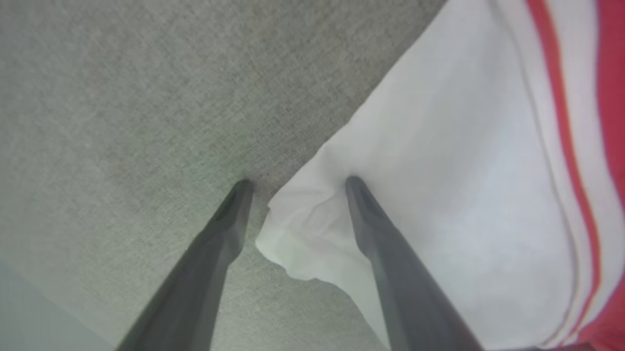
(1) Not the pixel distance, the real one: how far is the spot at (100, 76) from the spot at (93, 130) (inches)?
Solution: 1.0in
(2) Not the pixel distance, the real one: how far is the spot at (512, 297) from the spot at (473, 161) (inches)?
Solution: 2.7in
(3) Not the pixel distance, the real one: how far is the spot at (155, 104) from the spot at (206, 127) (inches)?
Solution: 0.8in
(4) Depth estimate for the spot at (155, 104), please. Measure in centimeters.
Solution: 8.2cm
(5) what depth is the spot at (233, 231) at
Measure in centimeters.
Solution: 7.9cm
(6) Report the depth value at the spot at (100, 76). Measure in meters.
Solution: 0.081m
